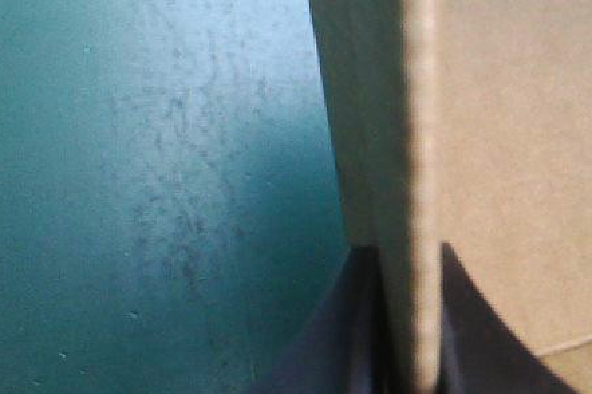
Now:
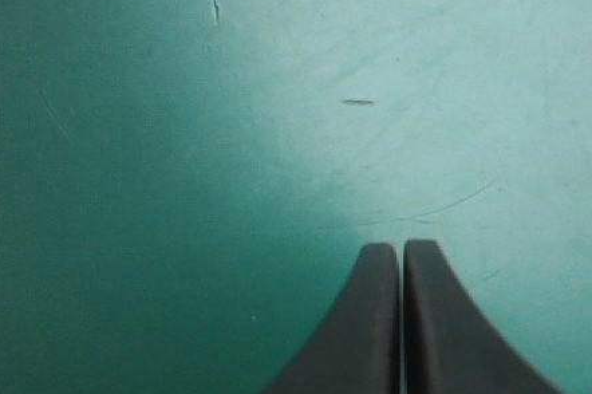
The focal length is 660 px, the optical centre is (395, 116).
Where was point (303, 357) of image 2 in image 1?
on the gripper
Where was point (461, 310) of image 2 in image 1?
on the gripper
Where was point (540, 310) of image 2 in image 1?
out of view
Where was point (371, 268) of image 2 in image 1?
on the gripper
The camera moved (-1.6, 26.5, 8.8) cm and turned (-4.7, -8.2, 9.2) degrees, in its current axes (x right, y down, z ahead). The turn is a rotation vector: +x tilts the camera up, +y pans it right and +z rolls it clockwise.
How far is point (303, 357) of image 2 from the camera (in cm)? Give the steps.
Same point in image 1: it moves with the camera, so can't triangulate
Depth by eye ≈ 8.0 cm
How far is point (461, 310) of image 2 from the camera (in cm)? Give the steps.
Same point in image 1: it moves with the camera, so can't triangulate
Depth by eye ≈ 9.1 cm
